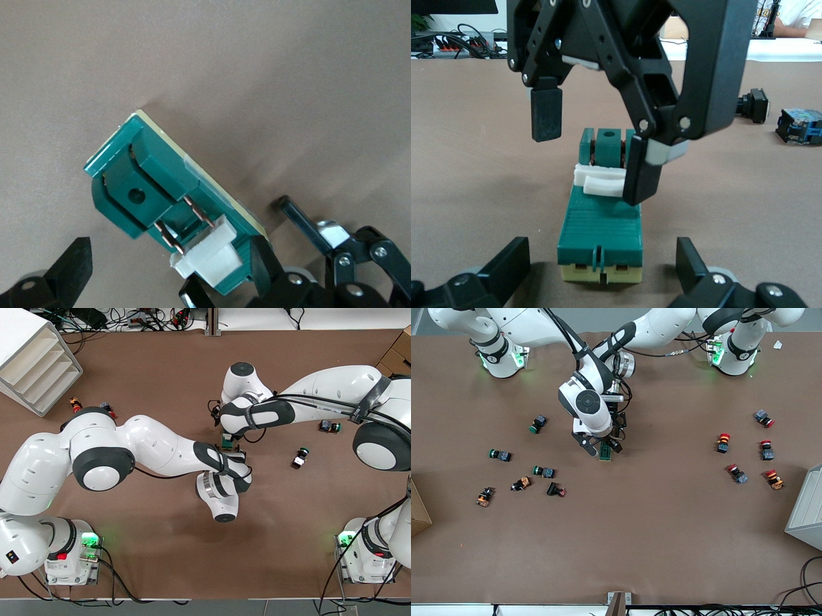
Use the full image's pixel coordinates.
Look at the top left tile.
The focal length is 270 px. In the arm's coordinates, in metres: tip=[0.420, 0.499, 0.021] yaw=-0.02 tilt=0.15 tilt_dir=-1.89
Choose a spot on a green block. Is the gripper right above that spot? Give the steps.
Green block: at (166, 203)
Going straight down, the gripper lands at: (171, 240)
Gap right in the image ≈ 0.000 m
Gap up in the image ≈ 0.036 m
Image right, in the arm's axes = (cos(yaw), sin(yaw)) = (cos(-0.02), sin(-0.02)) = (1.000, -0.020)
Image up, in the arm's axes = (-sin(yaw), cos(yaw)) = (0.020, 1.000)
Move = gap right × image right + gap up × image up = 0.000 × (1.000, -0.020) + 0.036 × (0.020, 1.000) = (0.001, 0.036) m
Target = tip + move = (0.420, 0.499) + (0.001, 0.036) = (0.421, 0.535) m
Length of the move = √(0.001² + 0.036²) = 0.036 m
Lined up (within 0.02 m)? 0.036 ≥ 0.02, so no
